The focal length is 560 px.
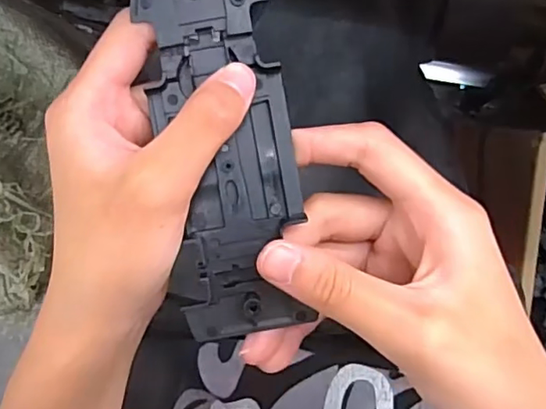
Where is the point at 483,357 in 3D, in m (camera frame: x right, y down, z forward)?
(0.062, 0.045, 0.181)

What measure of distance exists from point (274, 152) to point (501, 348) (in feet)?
0.311

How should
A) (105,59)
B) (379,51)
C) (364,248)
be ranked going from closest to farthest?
(105,59) < (364,248) < (379,51)

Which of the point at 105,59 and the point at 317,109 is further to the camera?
the point at 317,109

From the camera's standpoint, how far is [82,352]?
7.73 inches

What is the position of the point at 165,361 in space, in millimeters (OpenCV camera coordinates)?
(-67, 95, 353)

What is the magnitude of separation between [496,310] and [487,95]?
0.684 metres

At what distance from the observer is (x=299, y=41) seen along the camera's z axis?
1.282 feet

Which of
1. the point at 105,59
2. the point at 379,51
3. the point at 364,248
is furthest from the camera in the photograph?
the point at 379,51

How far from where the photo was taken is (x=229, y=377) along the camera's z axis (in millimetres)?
342

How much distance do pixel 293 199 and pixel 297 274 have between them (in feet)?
0.099

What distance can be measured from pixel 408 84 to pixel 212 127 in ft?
0.940

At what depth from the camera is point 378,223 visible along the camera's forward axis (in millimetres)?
209

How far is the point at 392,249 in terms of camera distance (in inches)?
8.20

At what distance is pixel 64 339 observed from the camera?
0.647 ft

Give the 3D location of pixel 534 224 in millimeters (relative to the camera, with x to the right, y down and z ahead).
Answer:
(257, 17, 590)

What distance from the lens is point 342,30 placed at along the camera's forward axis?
384 mm

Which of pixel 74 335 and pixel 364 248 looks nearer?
pixel 74 335

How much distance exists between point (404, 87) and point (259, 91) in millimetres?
254

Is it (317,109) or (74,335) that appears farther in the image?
(317,109)

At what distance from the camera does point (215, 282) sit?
0.202m

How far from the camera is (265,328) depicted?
0.207m

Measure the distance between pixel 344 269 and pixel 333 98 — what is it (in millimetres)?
231
